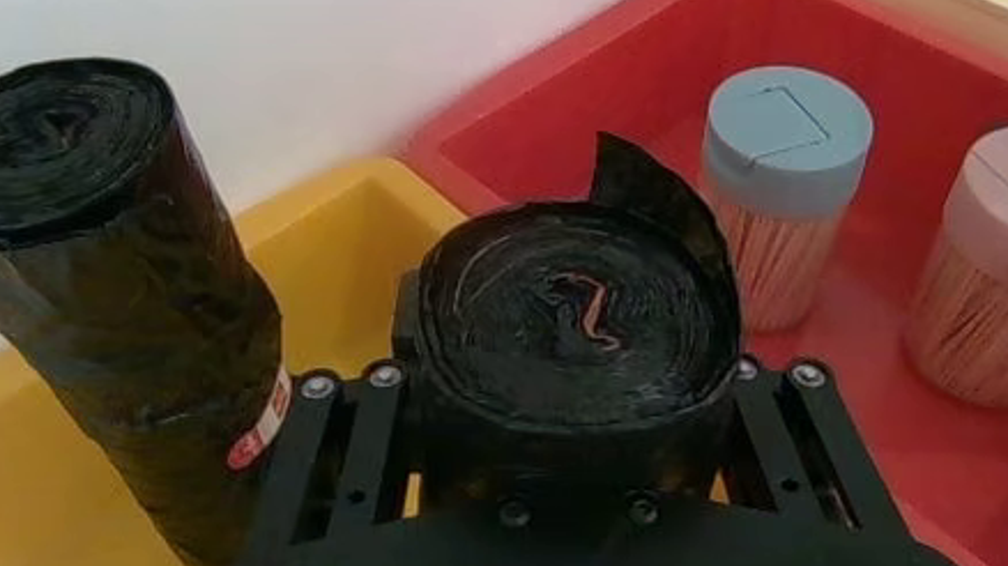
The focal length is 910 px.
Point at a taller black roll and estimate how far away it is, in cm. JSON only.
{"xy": [60, 194], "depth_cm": 14.6}
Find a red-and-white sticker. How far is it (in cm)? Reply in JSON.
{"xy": [245, 452], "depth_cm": 20.0}
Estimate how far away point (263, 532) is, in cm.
12.5
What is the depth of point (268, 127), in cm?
26.1
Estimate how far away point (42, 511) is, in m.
0.254
